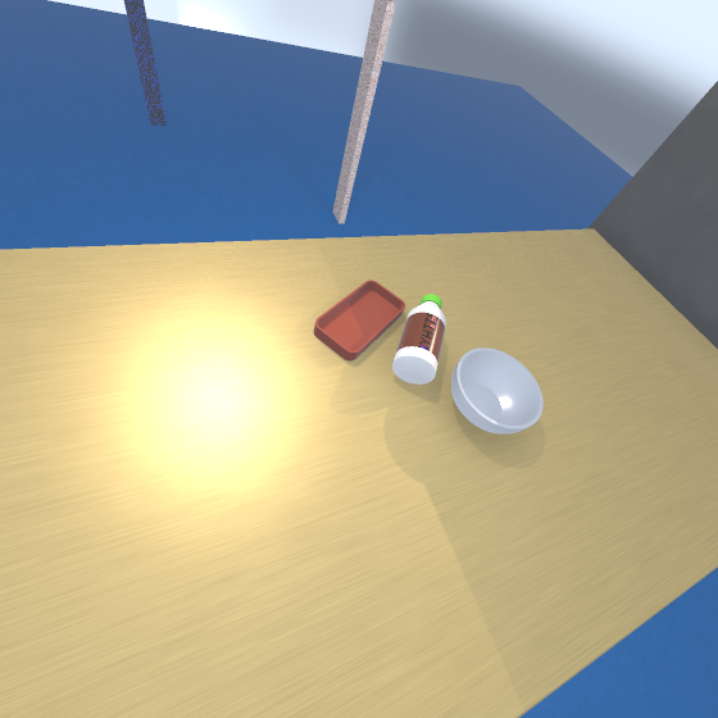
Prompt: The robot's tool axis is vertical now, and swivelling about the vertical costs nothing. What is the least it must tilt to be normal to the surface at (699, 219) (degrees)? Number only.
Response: 90

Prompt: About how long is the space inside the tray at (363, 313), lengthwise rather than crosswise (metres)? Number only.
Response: 0.124

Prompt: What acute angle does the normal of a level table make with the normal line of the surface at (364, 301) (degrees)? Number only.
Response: 1

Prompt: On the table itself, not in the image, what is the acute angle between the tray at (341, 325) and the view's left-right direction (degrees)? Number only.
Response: 53

